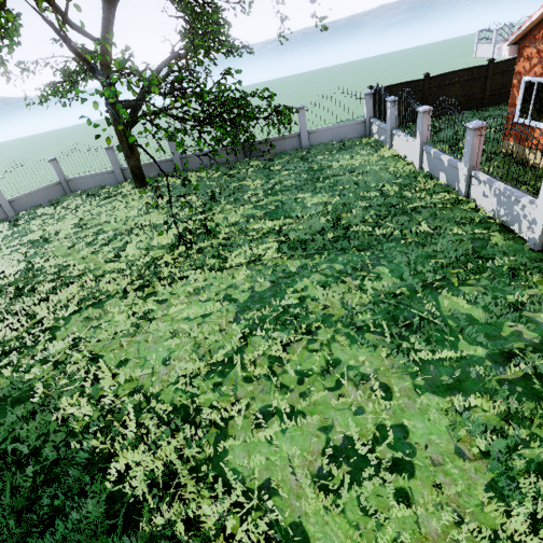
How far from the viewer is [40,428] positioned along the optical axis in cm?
651

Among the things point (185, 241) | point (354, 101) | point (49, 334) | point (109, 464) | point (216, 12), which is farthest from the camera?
point (354, 101)

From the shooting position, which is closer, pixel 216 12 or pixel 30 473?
pixel 30 473

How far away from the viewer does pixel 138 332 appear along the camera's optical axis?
8.62 meters

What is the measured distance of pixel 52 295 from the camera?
426 inches

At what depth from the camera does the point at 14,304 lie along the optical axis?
426 inches

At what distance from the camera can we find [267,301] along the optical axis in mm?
8828

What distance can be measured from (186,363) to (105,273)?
5.98 m

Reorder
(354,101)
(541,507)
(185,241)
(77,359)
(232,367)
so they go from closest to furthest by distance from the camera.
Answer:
(541,507) < (232,367) < (77,359) < (185,241) < (354,101)

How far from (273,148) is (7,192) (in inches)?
882

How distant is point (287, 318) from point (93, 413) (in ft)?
14.9

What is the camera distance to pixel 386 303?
7931 millimetres

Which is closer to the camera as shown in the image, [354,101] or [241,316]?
[241,316]

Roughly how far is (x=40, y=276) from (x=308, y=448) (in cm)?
1159

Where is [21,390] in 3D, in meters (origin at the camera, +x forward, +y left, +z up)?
(7.63, 5.73, -2.72)

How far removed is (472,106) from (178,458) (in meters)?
22.7

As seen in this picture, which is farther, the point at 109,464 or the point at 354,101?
the point at 354,101

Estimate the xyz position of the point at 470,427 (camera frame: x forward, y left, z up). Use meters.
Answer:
(5.27, -3.01, -2.36)

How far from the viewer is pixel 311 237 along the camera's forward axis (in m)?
11.1

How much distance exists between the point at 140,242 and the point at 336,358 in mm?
9571

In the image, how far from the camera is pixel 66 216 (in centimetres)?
1779

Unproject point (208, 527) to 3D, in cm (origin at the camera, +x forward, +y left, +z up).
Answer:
(484, 91, -368)

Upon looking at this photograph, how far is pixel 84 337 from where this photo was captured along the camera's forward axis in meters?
8.87
